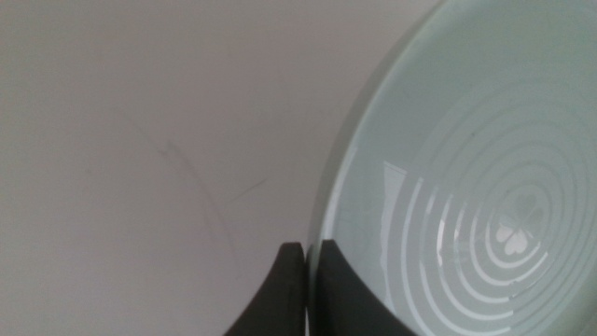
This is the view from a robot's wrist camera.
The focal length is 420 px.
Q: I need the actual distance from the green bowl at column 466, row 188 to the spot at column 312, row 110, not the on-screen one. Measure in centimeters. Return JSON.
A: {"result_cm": 10.0}
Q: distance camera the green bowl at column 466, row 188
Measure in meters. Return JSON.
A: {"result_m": 0.131}
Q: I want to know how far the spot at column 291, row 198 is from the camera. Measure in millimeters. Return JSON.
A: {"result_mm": 212}
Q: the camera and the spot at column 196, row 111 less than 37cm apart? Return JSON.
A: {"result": true}
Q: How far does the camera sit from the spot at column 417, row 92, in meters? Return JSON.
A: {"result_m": 0.118}
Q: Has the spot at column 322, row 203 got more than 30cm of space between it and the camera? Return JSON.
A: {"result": false}
